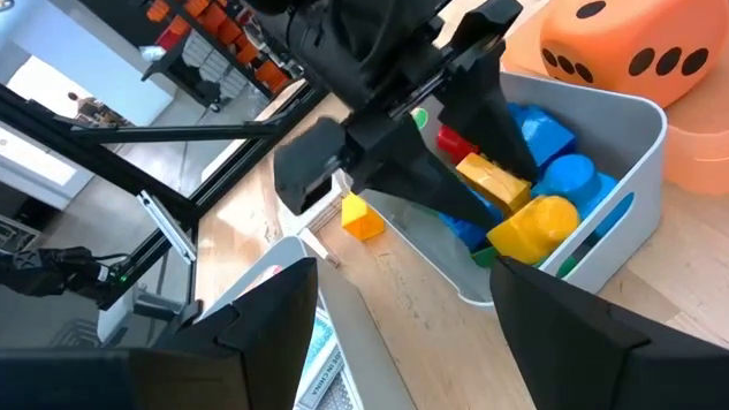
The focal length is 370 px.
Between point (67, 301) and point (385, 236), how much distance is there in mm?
1084

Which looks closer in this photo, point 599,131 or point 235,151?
point 599,131

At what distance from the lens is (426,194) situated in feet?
0.676

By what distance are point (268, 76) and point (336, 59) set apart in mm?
2542

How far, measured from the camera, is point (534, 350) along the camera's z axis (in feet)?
0.268

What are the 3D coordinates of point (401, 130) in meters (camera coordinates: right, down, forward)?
(0.018, -0.035, 0.178)

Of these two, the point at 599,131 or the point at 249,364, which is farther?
the point at 599,131

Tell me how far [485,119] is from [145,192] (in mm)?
603

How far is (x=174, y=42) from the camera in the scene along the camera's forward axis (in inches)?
130.86

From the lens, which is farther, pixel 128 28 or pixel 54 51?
pixel 54 51

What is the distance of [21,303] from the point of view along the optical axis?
3.152 feet

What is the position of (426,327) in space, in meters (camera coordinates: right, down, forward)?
(0.047, 0.094, 0.283)

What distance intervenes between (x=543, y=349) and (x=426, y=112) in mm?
281

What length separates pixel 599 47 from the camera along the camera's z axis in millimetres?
229

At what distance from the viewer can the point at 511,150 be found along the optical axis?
220mm

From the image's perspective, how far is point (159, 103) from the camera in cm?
470.6

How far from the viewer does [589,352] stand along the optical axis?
6.4 cm
